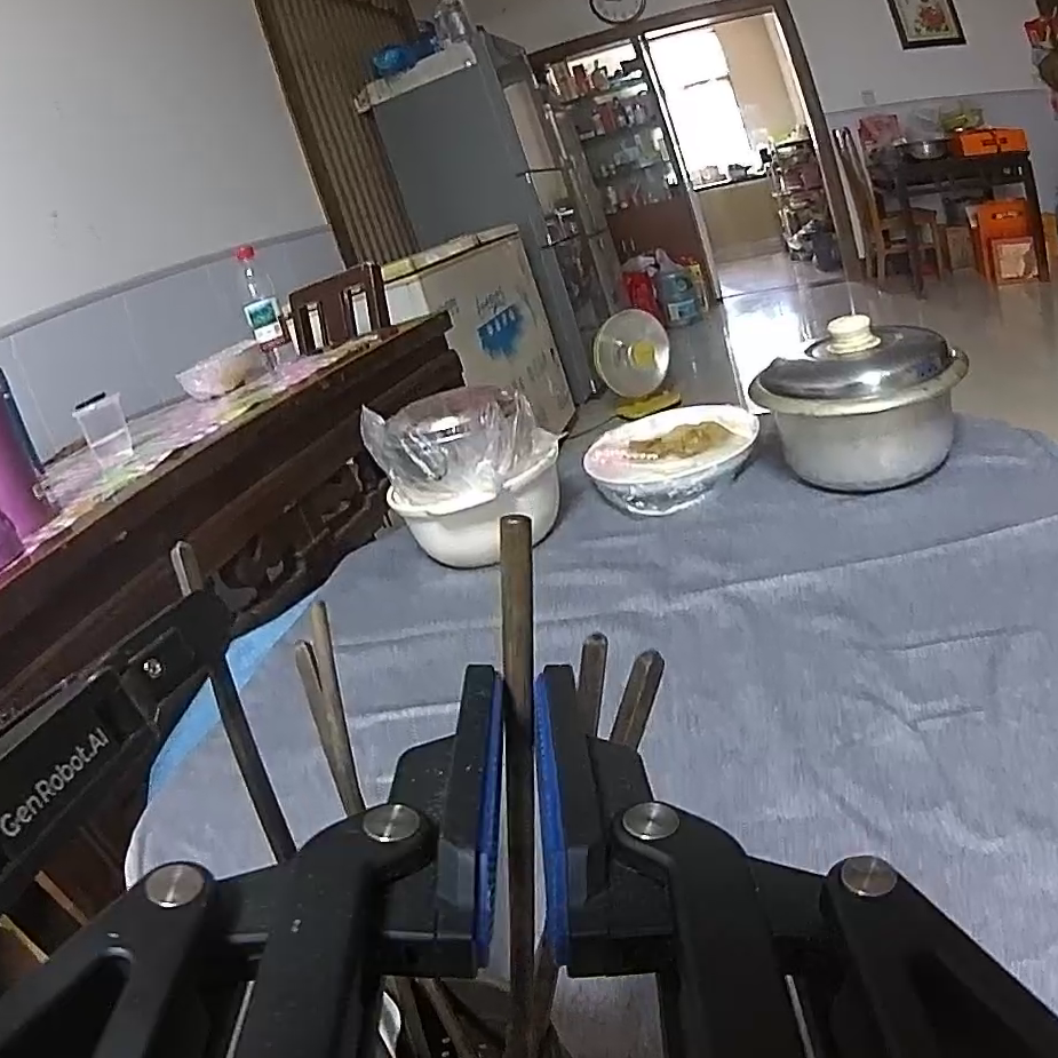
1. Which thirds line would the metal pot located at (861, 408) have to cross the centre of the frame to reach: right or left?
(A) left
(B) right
(A) left
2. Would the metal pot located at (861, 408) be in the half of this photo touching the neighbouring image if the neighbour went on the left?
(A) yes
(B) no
(B) no
